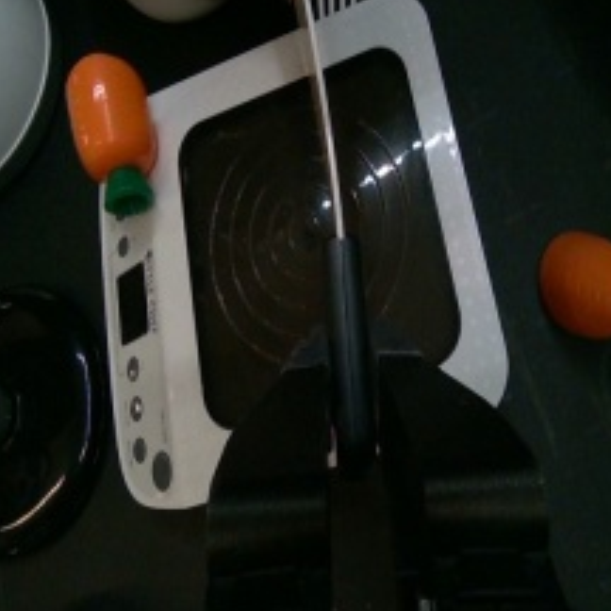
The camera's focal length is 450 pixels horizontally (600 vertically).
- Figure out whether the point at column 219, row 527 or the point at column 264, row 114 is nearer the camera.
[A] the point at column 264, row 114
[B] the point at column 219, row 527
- [B] the point at column 219, row 527
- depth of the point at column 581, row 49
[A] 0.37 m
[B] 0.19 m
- [B] 0.19 m
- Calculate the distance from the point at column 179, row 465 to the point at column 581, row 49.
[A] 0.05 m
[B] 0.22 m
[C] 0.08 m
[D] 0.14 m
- [B] 0.22 m
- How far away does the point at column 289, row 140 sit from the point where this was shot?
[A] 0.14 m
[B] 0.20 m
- [B] 0.20 m
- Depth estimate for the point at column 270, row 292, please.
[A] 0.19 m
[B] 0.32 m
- [A] 0.19 m
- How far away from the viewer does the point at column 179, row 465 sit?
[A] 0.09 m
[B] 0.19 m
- [B] 0.19 m
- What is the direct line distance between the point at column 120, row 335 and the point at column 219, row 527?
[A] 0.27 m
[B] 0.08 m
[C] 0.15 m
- [C] 0.15 m
